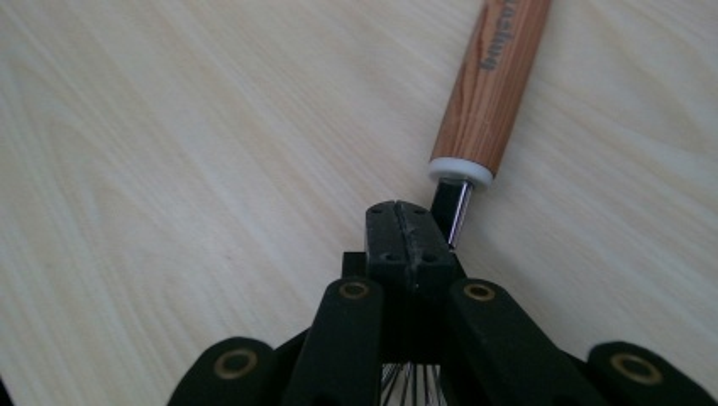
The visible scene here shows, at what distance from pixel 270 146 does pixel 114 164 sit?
0.068 meters

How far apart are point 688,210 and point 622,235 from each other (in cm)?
2.2

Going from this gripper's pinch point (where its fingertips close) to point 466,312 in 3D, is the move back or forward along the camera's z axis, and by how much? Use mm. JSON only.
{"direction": "back", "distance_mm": 48}

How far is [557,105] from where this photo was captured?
0.130 meters

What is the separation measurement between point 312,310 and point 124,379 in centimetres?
7.3

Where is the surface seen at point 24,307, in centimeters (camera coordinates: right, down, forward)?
(-13.1, 4.1, 14.3)

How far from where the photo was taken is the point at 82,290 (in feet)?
0.463

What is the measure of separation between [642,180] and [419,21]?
0.324 feet

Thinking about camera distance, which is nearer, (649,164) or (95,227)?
(649,164)

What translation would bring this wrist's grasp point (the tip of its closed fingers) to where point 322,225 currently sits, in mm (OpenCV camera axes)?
(-22, 2, 20)

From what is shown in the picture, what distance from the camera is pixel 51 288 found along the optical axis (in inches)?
5.64

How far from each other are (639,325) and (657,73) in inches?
3.41

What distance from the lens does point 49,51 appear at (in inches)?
6.75

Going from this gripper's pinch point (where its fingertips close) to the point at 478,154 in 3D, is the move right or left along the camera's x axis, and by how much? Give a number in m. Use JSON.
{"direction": "right", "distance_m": 0.028}

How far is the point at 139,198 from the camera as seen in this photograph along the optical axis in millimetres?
146

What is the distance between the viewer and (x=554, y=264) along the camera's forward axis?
0.119m

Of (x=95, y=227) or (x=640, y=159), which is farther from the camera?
(x=95, y=227)

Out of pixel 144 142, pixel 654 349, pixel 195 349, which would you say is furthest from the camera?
pixel 144 142

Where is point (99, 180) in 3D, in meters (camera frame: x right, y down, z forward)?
(-0.107, -0.009, 0.151)

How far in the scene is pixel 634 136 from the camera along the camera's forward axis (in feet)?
0.407

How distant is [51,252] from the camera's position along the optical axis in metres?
0.147

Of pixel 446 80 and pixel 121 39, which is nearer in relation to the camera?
pixel 446 80

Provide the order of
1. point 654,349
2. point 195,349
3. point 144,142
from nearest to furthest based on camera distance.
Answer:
point 654,349
point 195,349
point 144,142

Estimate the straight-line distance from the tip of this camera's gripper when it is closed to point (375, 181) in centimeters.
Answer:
2.6

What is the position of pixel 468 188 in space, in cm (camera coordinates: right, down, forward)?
(3.2, -0.4, 10.8)

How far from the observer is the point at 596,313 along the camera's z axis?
0.372ft
